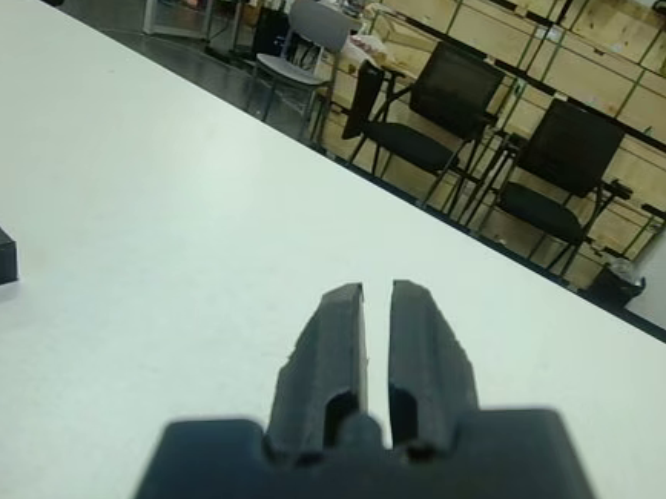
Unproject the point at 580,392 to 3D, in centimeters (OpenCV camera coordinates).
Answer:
(20.6, 11.8, 35.2)

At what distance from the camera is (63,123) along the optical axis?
0.447 m

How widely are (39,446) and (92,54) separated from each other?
57.8 cm

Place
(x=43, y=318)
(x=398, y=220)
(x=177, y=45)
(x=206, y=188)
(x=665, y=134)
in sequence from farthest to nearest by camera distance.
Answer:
1. (x=177, y=45)
2. (x=665, y=134)
3. (x=398, y=220)
4. (x=206, y=188)
5. (x=43, y=318)

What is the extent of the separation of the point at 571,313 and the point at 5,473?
1.616ft

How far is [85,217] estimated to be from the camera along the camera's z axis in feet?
1.102

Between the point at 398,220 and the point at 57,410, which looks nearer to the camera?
the point at 57,410

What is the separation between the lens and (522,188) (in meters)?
2.255

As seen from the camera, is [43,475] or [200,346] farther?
[200,346]

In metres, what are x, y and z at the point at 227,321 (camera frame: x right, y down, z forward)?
(-0.066, 0.046, 0.289)

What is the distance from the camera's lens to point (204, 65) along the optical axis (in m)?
3.245

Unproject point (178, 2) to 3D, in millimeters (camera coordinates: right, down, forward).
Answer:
(-1153, -1851, 3839)

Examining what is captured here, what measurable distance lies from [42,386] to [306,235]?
0.248m

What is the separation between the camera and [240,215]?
1.350ft

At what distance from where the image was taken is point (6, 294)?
25.3 centimetres

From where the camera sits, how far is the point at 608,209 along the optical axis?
7.501ft

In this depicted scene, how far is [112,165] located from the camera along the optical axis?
411 mm

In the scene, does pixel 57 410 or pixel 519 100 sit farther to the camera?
pixel 519 100

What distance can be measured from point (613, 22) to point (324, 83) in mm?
1395

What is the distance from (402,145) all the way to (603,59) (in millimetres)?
1080

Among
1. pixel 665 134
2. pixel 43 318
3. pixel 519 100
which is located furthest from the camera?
pixel 519 100

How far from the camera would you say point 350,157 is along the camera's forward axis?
2468mm

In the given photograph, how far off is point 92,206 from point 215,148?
0.632ft
